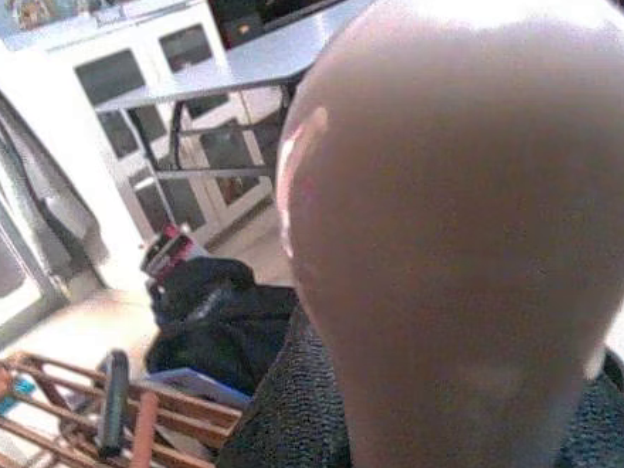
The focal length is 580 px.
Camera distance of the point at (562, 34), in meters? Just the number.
0.057
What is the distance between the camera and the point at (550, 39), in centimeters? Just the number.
5.7
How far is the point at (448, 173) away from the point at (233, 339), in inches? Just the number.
36.8
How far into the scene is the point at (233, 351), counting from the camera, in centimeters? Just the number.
94.8
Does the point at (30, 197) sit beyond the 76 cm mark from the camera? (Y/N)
Y
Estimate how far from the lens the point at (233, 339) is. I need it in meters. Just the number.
0.963
